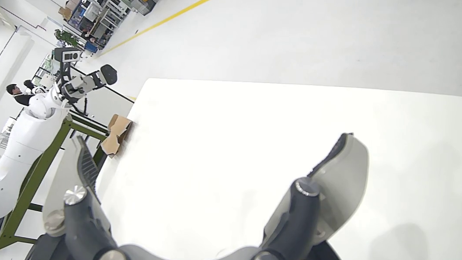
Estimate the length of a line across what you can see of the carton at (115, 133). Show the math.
True span ≈ 15.5 cm
Opposite edges: (106, 154), (124, 116)
Apparent span = √((124 - 106)² + (154 - 116)²) = 42 px
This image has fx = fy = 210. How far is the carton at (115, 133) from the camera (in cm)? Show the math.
Depth = focal length · true span / apparent span = 210 · 15.5 / 42 = 77.5 cm
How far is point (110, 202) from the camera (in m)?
0.649
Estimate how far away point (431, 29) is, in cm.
75.2
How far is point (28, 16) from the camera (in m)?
5.057
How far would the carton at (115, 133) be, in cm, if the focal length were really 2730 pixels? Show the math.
Depth = focal length · true span / apparent span = 2730 · 15.5 / 42 = 1007.5 cm
